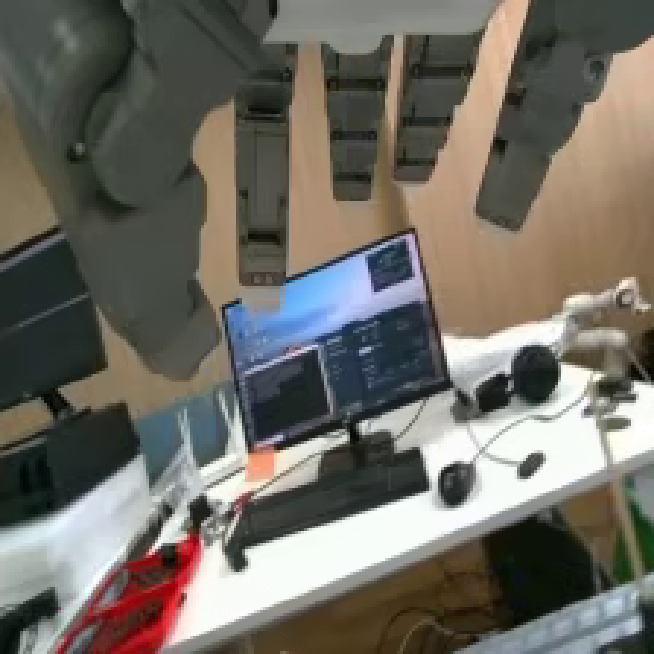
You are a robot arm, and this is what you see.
**the monitor at (354, 337) or the keyboard at (337, 494) nearer to camera
Format: JSON**
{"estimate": "keyboard"}

**i need the depth for the mouse at (456, 480)
Answer in m. Format: JSON**
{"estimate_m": 0.721}

**The monitor at (354, 337): how long, in m? Format: JSON**
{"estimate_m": 0.524}

